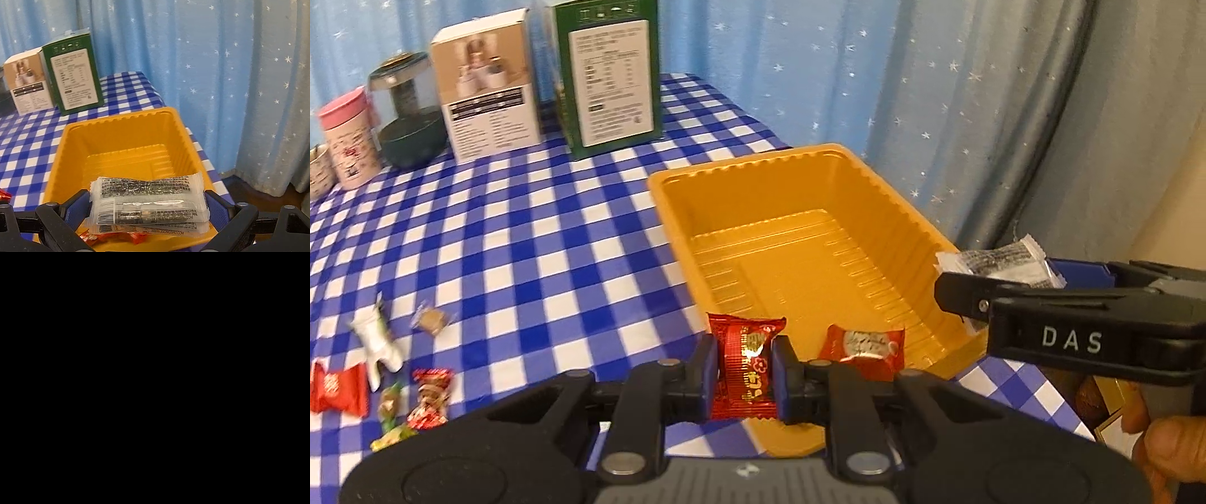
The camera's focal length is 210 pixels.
[INFO] more remote of the spot at pixel [304, 121] and the orange tray @ [124, 132]: The spot at pixel [304, 121].
[INFO] distance between the orange tray @ [124, 132] and the spot at pixel [204, 51]: 55.9 centimeters.
[INFO] lens-to-spot at pixel [18, 74] distance: 53.8 centimeters.
[INFO] sensor-to-spot at pixel [219, 19] distance: 72.1 centimeters.
[INFO] camera-to-spot at pixel [297, 224] distance: 7.0 centimeters.
